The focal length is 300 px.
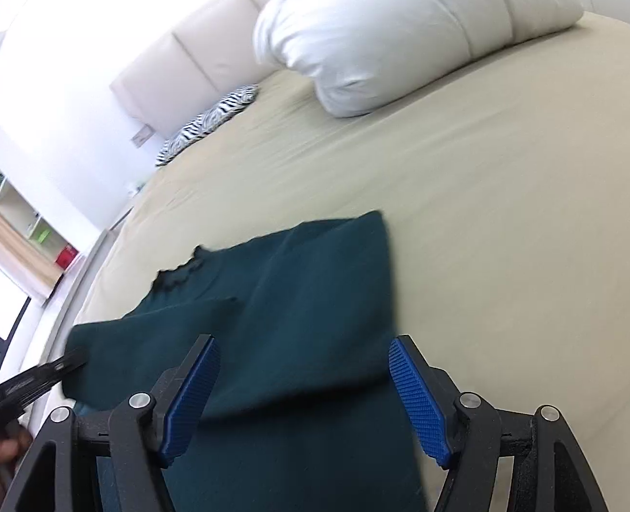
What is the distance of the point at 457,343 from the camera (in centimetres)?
17.7

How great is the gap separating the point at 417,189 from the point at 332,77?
0.818 ft

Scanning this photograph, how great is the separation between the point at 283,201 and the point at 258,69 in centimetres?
142.6

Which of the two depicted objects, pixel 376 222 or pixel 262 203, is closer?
pixel 376 222

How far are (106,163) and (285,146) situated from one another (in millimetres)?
1958

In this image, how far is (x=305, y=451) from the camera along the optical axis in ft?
0.556

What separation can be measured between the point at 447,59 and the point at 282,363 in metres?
0.511

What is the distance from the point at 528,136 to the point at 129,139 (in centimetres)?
224.5

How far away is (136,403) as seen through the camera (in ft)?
0.207

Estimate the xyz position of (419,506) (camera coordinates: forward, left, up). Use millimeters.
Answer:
(115, -61, -139)

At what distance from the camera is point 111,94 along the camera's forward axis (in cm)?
147.4

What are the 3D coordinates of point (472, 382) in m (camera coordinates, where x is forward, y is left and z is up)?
(0.154, -0.098, -0.077)

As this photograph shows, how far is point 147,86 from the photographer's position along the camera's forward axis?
1413 mm

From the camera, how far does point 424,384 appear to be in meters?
0.079

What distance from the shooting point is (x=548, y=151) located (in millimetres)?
222

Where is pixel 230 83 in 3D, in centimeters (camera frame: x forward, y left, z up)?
(146.5, 47.8, 99.4)

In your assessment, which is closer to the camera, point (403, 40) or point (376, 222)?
point (376, 222)

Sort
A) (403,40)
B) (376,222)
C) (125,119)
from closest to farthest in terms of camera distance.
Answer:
(376,222) → (403,40) → (125,119)

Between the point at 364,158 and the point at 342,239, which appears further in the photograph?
the point at 364,158

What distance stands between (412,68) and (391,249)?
1.090ft

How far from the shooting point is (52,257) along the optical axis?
1.855 m

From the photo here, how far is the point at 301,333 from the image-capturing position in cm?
23.2

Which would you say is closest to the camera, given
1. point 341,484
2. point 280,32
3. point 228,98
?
point 341,484
